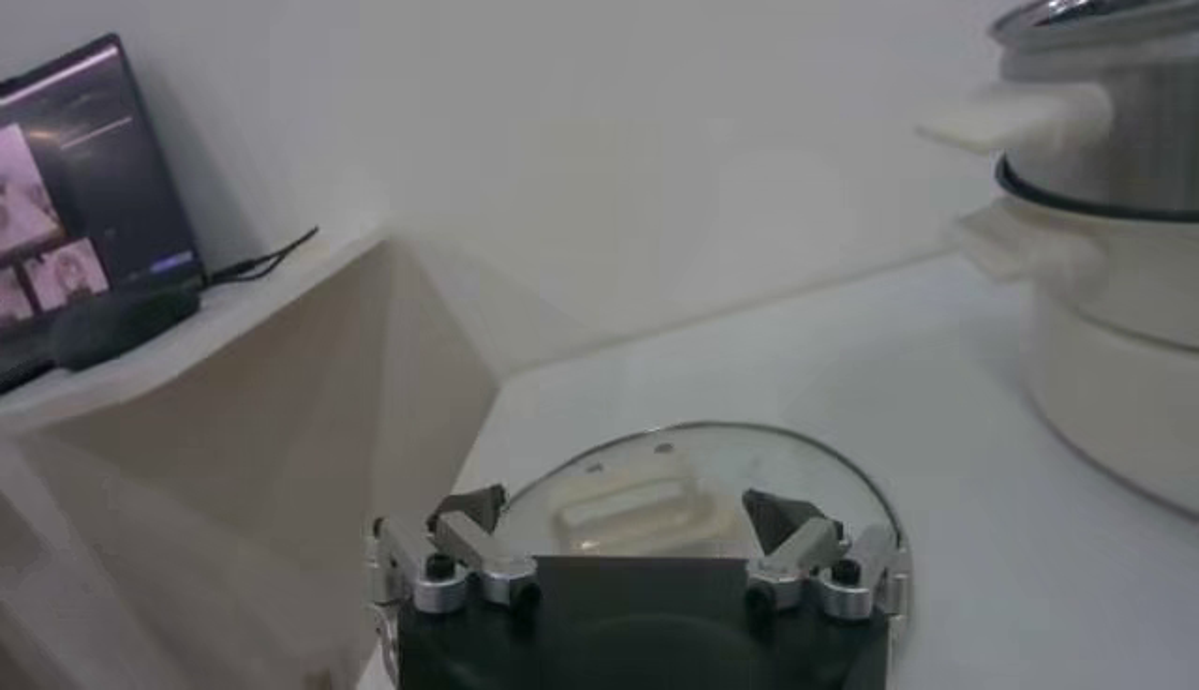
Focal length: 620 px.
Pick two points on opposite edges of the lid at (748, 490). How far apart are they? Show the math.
Physical span ≈ 24.0 cm
Endpoints: (529, 487), (880, 492)
Span in pixels = √((880 − 529)² + (492 − 487)²) = 351 px
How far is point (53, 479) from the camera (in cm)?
83.1
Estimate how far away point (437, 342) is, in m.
0.70
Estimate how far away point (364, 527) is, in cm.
82.4
